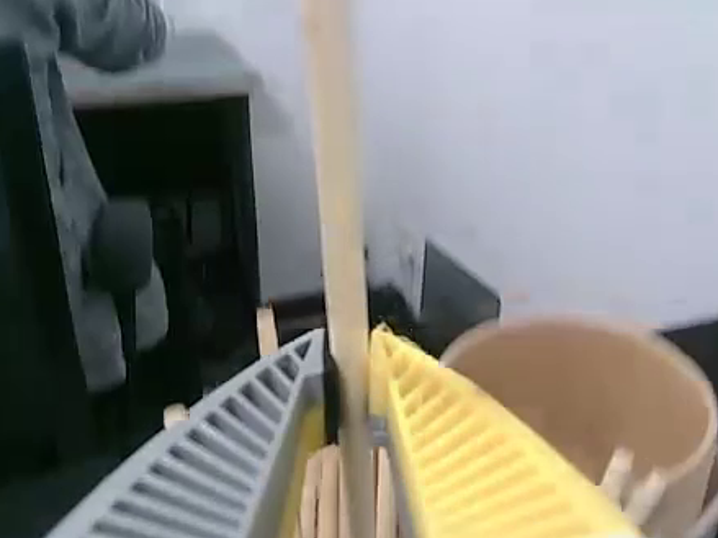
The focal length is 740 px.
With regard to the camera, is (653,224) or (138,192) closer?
(653,224)

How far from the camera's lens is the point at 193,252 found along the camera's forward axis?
1495mm

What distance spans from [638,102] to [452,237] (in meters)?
0.44

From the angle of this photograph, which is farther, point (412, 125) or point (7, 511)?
point (412, 125)

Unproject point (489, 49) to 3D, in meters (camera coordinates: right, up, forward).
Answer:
(0.178, 0.298, 0.988)

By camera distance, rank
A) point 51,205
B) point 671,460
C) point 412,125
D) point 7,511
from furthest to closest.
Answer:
point 412,125 > point 51,205 > point 7,511 > point 671,460

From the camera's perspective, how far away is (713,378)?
505mm

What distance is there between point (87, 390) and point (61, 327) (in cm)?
12.4

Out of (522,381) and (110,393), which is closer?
(522,381)

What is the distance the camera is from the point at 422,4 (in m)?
1.10

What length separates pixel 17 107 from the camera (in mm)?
560

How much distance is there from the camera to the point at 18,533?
0.40 m

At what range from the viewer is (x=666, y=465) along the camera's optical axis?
0.22 meters

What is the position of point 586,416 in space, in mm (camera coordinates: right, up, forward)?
(73, -47, 241)

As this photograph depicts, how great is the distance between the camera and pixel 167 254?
1356 millimetres

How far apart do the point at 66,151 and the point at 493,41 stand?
0.55 meters

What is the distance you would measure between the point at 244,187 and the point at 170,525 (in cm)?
137.7

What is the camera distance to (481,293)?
1.14 m

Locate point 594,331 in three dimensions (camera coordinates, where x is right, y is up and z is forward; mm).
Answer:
(73, -19, 232)

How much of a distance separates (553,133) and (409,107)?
33.9cm

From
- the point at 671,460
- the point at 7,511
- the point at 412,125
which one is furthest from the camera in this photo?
the point at 412,125

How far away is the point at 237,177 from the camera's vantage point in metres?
1.42

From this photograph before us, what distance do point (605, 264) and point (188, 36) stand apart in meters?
1.04
